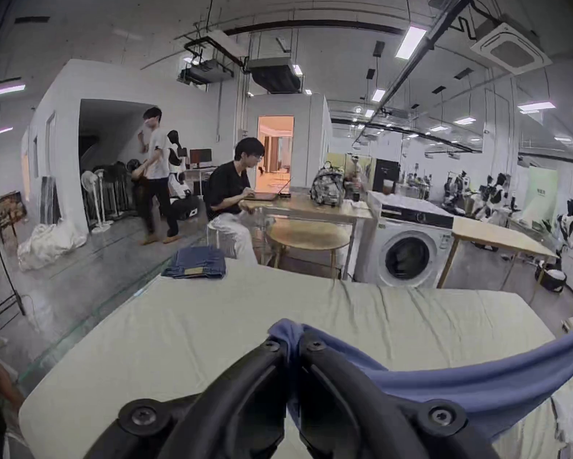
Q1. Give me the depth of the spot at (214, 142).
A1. 5.70 m

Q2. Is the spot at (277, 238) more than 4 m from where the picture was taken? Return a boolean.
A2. false

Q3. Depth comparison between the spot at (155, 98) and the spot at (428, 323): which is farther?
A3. the spot at (155, 98)

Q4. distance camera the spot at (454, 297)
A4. 0.73 m

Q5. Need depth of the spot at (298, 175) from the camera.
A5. 6.13 m

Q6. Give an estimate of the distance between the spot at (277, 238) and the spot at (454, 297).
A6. 1.32 m

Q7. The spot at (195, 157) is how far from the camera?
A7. 4.81 m

